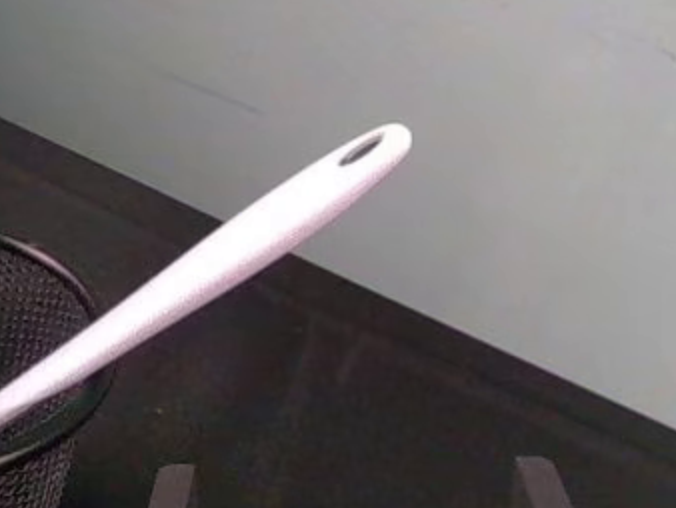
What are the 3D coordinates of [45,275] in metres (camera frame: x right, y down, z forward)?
(-0.079, 0.006, 0.208)

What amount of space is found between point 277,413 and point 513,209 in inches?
17.39

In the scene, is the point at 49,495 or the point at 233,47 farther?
the point at 233,47

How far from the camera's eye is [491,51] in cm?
67.3

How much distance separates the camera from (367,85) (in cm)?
71.4

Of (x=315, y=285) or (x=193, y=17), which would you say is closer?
(x=315, y=285)

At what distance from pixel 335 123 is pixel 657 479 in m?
0.45

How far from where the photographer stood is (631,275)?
72.8 cm

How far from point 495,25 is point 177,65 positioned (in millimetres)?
305

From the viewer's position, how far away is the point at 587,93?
0.67m

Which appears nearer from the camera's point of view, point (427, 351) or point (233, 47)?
point (427, 351)

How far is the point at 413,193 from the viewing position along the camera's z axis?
2.456 feet

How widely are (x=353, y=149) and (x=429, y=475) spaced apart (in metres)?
0.21

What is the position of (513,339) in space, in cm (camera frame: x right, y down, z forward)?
(17.1, 8.2, 78.9)

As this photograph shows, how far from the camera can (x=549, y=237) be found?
73.3 centimetres

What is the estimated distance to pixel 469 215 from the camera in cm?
74.3

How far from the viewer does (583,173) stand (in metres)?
0.70
